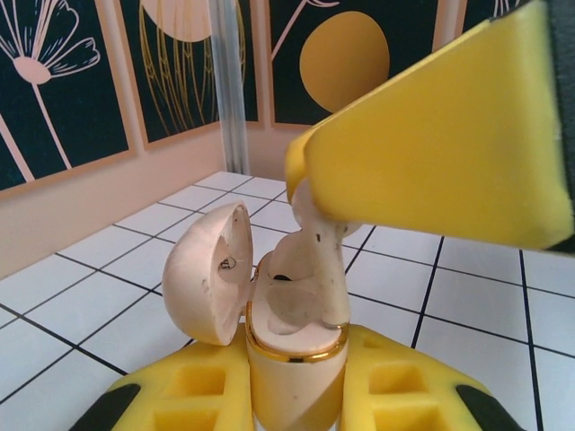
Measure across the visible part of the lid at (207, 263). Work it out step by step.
Actual span ≈ 3.0 cm
Edge pixels: (204, 342), (210, 211)
Apparent span = √((210 − 204)² + (342 − 211)²) = 131 px
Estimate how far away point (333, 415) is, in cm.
7.3
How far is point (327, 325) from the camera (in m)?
0.072
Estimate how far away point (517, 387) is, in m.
0.298
